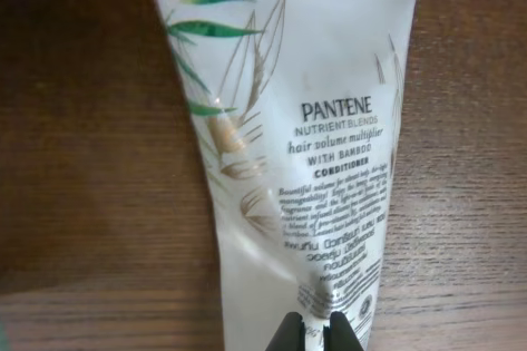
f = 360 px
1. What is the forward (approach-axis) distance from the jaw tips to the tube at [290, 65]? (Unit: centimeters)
4.2 centimeters
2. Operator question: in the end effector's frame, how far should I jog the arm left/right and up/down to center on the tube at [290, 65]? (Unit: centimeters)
left by 0.6 centimeters, up by 6.3 centimeters
